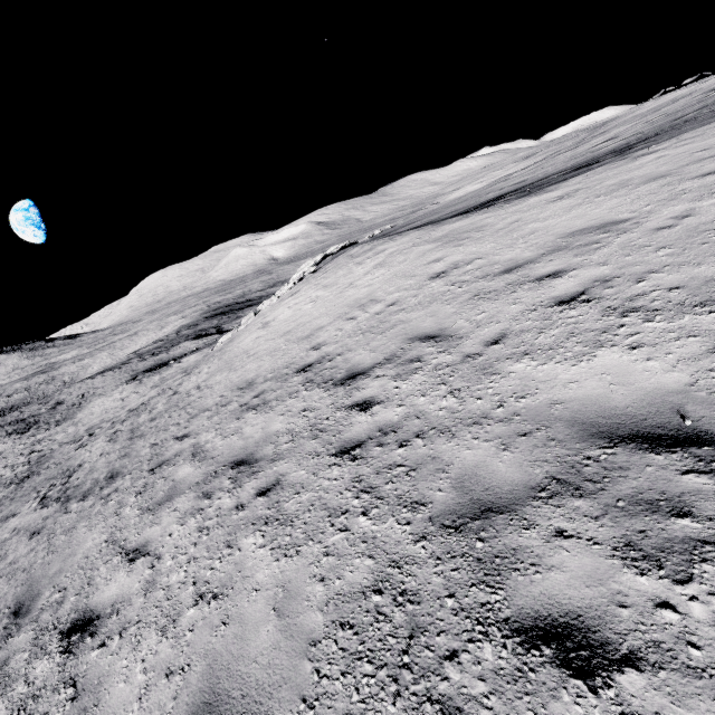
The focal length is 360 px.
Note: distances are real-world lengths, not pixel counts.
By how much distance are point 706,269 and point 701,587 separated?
4.38 m

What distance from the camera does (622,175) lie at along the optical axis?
919 cm

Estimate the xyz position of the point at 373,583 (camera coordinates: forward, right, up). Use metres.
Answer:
(3.10, 0.14, -1.96)

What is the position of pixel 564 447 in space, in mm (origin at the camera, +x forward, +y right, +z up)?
(3467, 2010, -872)

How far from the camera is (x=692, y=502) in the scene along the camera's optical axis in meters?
2.55

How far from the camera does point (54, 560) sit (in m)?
6.85

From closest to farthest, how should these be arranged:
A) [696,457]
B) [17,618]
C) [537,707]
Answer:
1. [537,707]
2. [696,457]
3. [17,618]

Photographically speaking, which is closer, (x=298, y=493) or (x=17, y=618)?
(x=298, y=493)

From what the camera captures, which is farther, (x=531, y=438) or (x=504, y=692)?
(x=531, y=438)

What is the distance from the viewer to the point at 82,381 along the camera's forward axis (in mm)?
52219

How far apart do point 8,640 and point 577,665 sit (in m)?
7.37

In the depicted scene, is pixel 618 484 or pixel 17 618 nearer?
pixel 618 484

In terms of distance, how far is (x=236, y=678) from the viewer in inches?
115

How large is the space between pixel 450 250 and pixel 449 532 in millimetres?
8641

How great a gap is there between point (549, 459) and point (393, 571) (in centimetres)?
178

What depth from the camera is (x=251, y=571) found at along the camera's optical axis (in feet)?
12.7

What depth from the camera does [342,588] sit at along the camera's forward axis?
3.20m

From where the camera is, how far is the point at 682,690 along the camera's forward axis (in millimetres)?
1816

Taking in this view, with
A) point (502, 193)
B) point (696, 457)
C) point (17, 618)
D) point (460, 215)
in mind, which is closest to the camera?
point (696, 457)

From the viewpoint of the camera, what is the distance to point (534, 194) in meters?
11.2

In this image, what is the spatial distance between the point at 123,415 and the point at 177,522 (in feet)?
58.5

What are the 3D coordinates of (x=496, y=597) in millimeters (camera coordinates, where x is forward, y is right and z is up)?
(2576, 1002, -1727)

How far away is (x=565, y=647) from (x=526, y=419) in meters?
2.24
